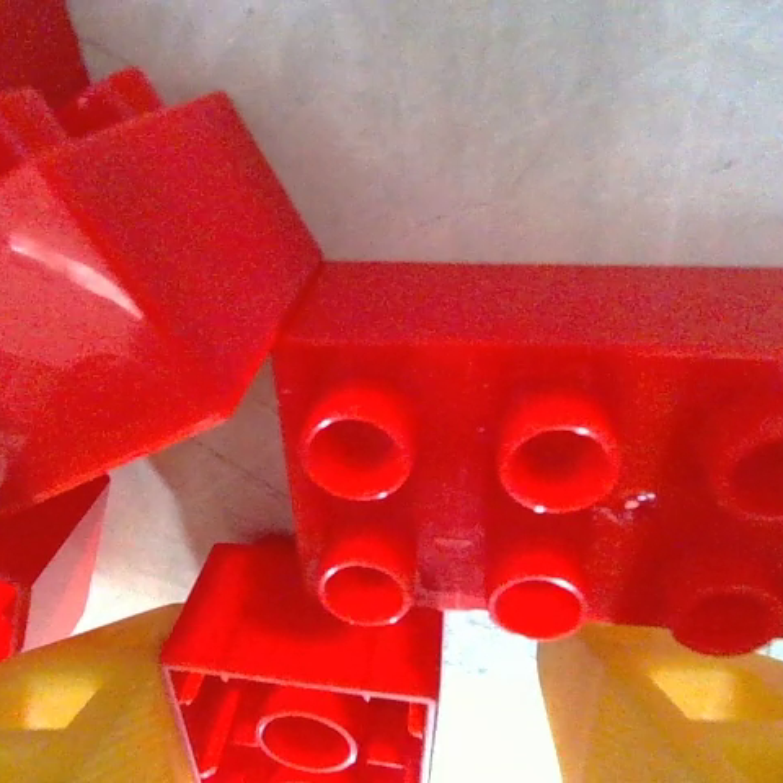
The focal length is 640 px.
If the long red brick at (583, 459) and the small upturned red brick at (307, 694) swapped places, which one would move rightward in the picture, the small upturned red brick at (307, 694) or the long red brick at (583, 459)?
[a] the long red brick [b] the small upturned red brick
[b] the small upturned red brick
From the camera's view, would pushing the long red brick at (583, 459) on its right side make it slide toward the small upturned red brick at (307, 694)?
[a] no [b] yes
[b] yes
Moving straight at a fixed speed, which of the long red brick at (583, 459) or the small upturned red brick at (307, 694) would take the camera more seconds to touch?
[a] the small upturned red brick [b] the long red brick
[a] the small upturned red brick
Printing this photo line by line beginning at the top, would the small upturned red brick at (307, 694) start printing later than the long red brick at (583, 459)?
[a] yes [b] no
[a] yes
